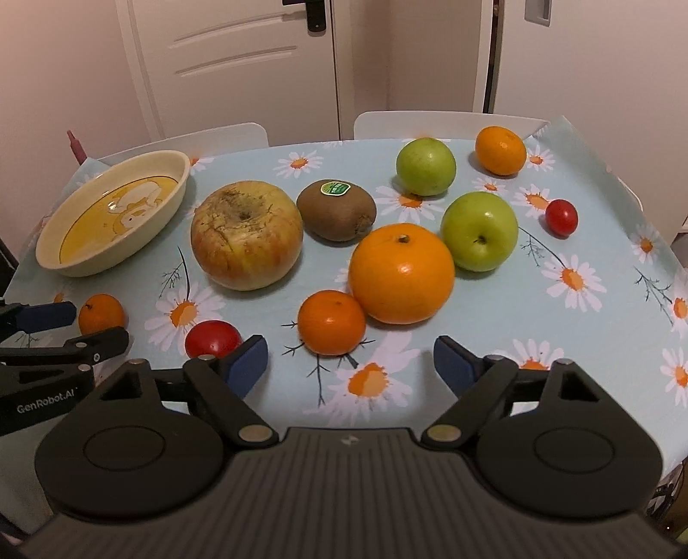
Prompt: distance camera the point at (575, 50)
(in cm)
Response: The camera is 31.6 cm from the point at (575, 50).

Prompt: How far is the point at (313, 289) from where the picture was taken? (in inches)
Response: The point at (313, 289) sits about 8.3 in away.

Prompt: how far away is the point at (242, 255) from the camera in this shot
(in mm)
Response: The point at (242, 255) sits about 172 mm away.

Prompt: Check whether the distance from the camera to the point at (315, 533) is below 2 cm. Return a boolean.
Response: false

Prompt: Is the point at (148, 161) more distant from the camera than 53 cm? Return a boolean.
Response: false

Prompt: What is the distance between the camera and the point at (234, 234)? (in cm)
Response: 17.2 cm.

